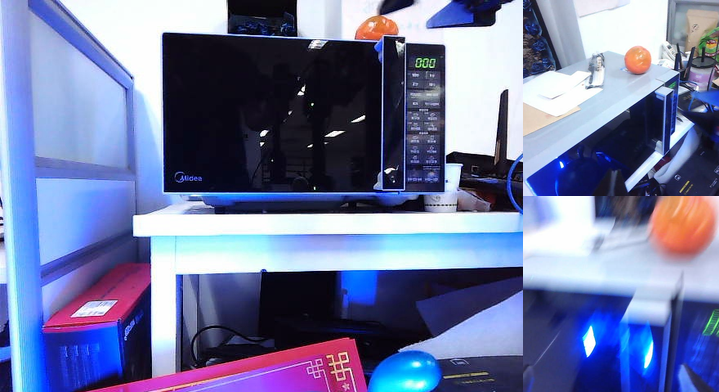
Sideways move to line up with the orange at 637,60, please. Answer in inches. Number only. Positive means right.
+0.8
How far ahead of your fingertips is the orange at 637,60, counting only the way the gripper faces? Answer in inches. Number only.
16.4
